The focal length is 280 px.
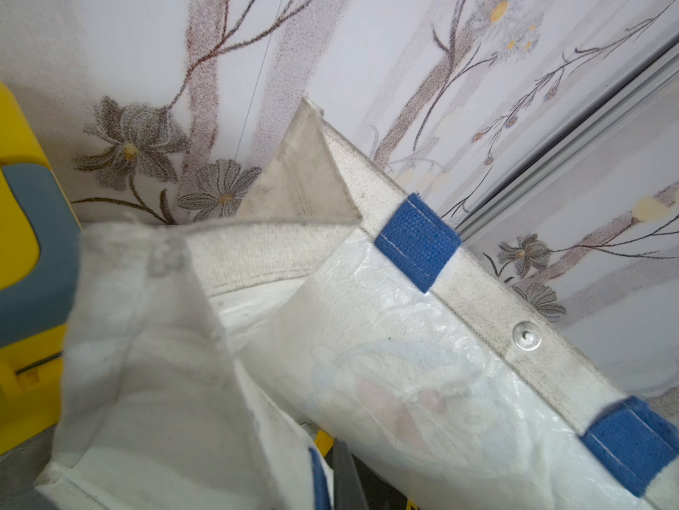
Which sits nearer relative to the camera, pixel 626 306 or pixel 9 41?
pixel 9 41

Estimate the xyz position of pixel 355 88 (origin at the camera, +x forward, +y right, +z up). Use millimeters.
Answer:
(328, 17, 180)

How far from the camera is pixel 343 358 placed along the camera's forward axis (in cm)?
17.8

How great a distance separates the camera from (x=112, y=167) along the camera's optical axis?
26.6 cm

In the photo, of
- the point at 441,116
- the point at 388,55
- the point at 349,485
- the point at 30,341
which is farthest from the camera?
the point at 441,116

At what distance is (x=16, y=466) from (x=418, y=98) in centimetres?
48.6

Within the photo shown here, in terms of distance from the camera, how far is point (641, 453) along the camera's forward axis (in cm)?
14.8

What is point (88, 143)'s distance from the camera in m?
0.240

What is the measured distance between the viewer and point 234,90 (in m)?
0.266

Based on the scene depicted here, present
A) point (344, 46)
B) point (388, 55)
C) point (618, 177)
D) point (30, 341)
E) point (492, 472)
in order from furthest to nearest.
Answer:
point (618, 177)
point (388, 55)
point (344, 46)
point (492, 472)
point (30, 341)

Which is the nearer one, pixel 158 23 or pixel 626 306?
pixel 158 23

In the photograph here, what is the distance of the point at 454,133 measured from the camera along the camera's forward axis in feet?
1.536

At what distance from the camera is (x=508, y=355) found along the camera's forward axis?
0.152 metres

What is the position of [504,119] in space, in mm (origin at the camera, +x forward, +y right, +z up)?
(497, 274, 213)

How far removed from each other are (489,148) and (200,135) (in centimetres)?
50.4

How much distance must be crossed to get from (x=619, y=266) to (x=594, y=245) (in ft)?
0.158

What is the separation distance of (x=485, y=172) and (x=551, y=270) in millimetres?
231

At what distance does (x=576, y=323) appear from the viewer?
0.601m

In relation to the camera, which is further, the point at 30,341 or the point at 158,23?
the point at 158,23

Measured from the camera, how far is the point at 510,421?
163mm

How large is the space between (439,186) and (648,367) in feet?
1.514

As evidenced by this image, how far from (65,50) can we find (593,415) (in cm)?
38.4

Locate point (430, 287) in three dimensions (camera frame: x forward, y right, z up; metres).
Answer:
(0.149, 0.046, -0.016)
